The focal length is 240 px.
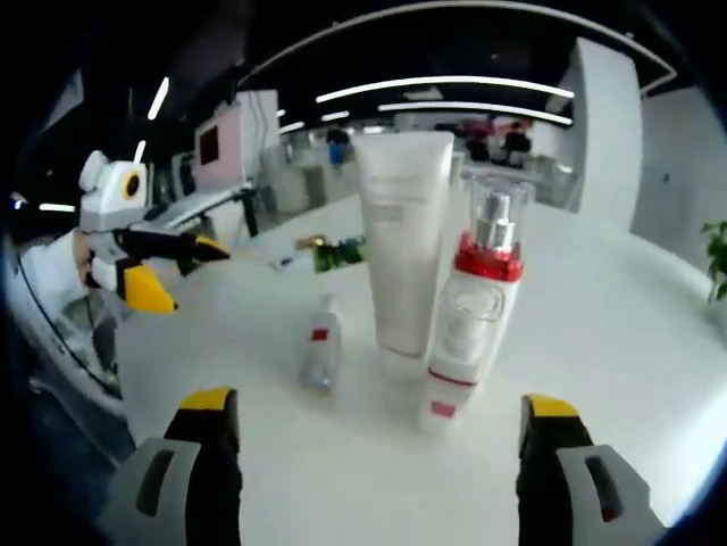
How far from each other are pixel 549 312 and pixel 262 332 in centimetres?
35.7

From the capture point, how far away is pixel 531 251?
1.316 feet

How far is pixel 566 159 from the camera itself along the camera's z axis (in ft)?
11.372

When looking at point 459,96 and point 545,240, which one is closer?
point 545,240

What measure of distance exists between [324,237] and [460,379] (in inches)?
17.58

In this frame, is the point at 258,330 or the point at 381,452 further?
the point at 258,330

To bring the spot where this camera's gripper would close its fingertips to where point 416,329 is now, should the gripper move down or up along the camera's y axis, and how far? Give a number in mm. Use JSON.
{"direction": "up", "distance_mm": 24}

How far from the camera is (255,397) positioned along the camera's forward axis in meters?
0.182

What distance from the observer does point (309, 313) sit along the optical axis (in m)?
0.286

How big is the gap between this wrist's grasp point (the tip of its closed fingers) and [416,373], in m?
0.073

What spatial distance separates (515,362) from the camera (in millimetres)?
200

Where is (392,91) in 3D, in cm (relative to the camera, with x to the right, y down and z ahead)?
(24.4, -341.4, 326.7)

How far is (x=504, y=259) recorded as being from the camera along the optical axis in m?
0.106

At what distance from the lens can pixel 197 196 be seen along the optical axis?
1.890ft

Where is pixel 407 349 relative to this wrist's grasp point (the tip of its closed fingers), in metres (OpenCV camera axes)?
(0.011, -0.005, 0.052)

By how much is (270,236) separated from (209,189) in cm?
35.1

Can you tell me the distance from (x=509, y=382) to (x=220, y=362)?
0.294 metres

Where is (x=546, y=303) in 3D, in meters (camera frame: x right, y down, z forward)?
(0.228, 0.025, 0.270)

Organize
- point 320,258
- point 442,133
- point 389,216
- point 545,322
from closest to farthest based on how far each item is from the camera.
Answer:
point 442,133
point 389,216
point 545,322
point 320,258

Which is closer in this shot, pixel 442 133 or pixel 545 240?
pixel 442 133

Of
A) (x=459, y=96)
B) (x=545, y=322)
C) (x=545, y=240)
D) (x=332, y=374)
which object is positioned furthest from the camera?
(x=459, y=96)

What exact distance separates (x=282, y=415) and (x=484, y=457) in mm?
162

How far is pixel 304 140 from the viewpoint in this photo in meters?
3.540

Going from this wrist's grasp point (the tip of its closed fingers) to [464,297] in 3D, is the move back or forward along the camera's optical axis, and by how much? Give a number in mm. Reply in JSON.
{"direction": "back", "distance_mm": 27}

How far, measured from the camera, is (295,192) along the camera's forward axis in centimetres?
324.3

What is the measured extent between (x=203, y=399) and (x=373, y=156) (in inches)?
5.99

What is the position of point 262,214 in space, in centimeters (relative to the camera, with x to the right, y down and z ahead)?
(-182.4, -110.6, 338.7)
